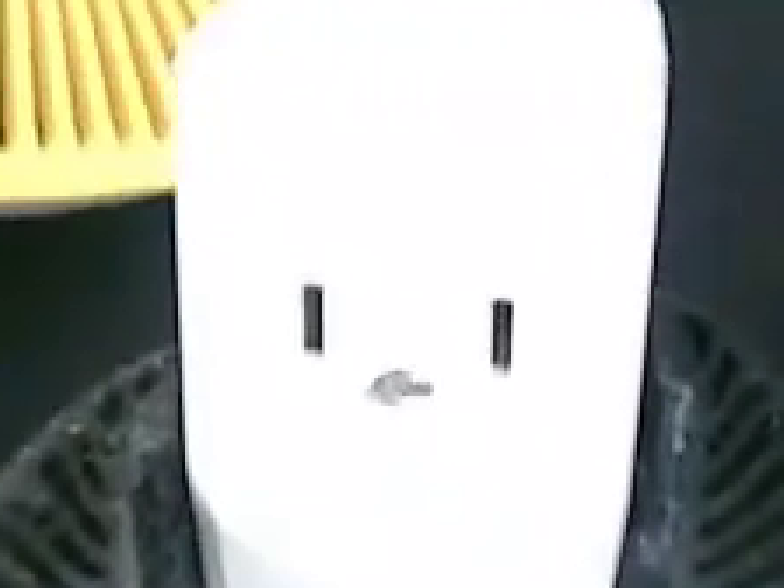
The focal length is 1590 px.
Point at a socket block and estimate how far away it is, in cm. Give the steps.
Pixel: (414, 215)
Endpoints: (180, 340), (644, 369)
Apparent size = √((644 − 180)² + (369 − 340)²) = 465 px
Real size ≈ 3.3 cm
Distance from the camera = focal length × real size ÷ apparent size = 1590 × 3.3 ÷ 465 = 11.3 cm
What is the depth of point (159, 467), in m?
0.12
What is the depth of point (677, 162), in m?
0.26
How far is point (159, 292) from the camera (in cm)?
25.2
